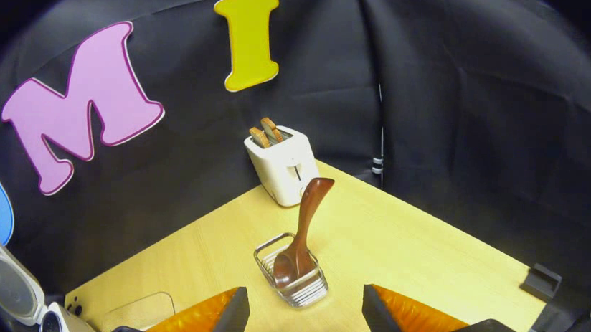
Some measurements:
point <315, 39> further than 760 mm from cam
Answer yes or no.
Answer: no
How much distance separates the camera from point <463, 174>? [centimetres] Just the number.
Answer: 51.8
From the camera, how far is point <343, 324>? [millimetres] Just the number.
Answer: 245
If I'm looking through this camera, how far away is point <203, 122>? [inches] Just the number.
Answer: 20.0
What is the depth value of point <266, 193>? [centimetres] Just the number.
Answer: 63.0
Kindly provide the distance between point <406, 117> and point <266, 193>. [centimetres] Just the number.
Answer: 46.9
